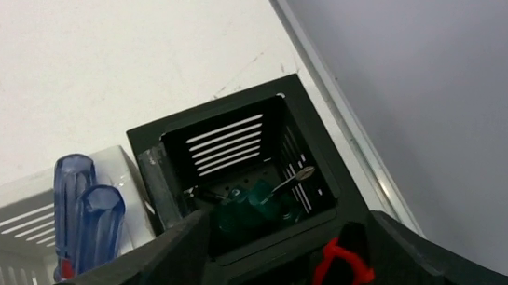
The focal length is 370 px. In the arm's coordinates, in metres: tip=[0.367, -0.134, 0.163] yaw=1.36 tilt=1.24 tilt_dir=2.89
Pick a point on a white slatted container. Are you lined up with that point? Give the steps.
White slatted container: pixel (21, 258)
Where the gripper would land if lowered straight down: (278, 240)
Error right in the image ~ -0.161 m
Error up in the image ~ 0.000 m
Image right, in the arm's axes = (cos(yaw), sin(yaw)) = (cos(1.36), sin(1.36)) = (0.209, 0.978)
Image up, in the arm's axes = (-sin(yaw), cos(yaw)) = (-0.978, 0.209)
Move = error right * image right + error up * image up = -0.161 * (0.209, 0.978) + 0.000 * (-0.978, 0.209) = (-0.034, -0.157) m
Target = tip + move = (0.367, -0.134) + (-0.034, -0.157) = (0.333, -0.291) m
Length of the move = sqrt((-0.034)**2 + (-0.157)**2) = 0.161 m
Lined up (within 0.02 m)? 0.161 >= 0.02, so no
